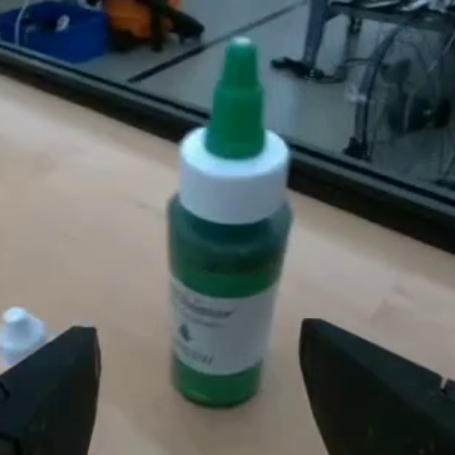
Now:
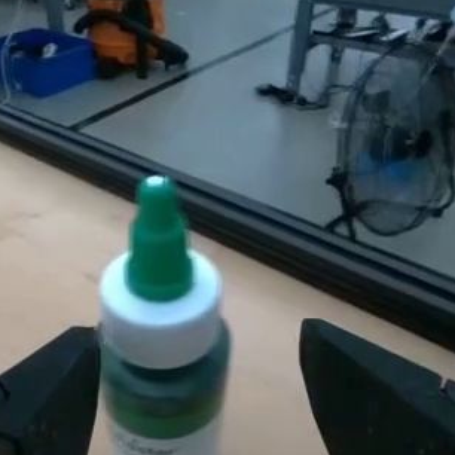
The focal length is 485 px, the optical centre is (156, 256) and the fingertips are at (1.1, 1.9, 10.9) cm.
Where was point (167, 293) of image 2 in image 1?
[241, 153]
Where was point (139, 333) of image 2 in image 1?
[212, 187]
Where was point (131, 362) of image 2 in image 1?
[200, 216]
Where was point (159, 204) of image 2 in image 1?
[239, 63]
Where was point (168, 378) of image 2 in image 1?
[232, 236]
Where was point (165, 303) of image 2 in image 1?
[239, 161]
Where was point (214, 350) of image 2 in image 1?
[277, 217]
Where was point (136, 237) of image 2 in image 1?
[217, 94]
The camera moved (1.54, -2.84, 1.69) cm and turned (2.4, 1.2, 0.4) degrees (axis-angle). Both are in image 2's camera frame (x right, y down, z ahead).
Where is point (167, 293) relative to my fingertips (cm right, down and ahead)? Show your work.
In image 1: (241, 153)
Lens distortion: small
Corrected for the turn = (241, 153) rotated by (-2.4, -1.2, -0.4) degrees = (229, 174)
Shift in y = 174 - 293 = -119 px
Pixels from centre = 174 - 256 = -82 px
Depth = (focal length × move down - pixels from centre × move ahead) / shift = (485 × (-2.84) - (-82) × 1.69) / (-119) = (-1377.4 - (-138.58)) / (-119) = -1238.82 / (-119) = 10.4 cm
Right of the camera = (x - centre x) × depth / focal length = (167 - 156) × 10.4 / 485 = 0.2 cm
Down from the camera = (y - centre y) × depth / focal length = (293 - 256) × 10.4 / 485 = 0.8 cm
From the fingertips = (right, down, depth) - fingertips = (0.2, 0.8, 10.4) - (1.1, 1.9, 10.9) = (-0.9, -1.1, -0.5) cm
Between the fingers? maybe
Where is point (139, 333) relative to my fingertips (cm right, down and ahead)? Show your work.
In image 1: (212, 187)
Lens distortion: small
Corrected for the turn = (212, 187) rotated by (-2.4, -1.2, -0.4) degrees = (201, 207)
Shift in y = 207 - 333 = -126 px
Pixels from centre = 207 - 256 = -49 px
Depth = (focal length × move down - pixels from centre × move ahead) / shift = (485 × (-2.84) - (-49) × 1.69) / (-126) = (-1377.4 - (-82.81)) / (-126) = -1294.59 / (-126) = 10.3 cm
Right of the camera = (x - centre x) × depth / focal length = (139 - 156) × 10.3 / 485 = -0.4 cm
Down from the camera = (y - centre y) × depth / focal length = (333 - 256) × 10.3 / 485 = 1.6 cm
From the fingertips = (right, down, depth) - fingertips = (-0.4, 1.6, 10.3) - (1.1, 1.9, 10.9) = (-1.5, -0.3, -0.6) cm
Between the fingers? yes
